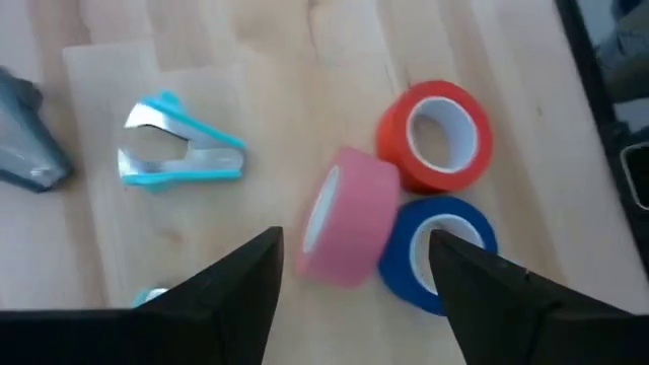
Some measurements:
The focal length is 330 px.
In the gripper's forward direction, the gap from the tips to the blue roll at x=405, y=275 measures 1.5 in.
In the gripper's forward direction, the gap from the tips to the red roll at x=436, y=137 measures 4.1 in.
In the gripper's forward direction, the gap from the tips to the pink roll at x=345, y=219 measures 0.8 in.
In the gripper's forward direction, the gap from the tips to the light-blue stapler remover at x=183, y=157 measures 2.8 in.
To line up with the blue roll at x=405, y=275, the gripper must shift right.
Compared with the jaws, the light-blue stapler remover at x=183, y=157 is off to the left.
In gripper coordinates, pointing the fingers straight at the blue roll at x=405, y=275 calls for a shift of 1.1 in right and 1.5 in down.
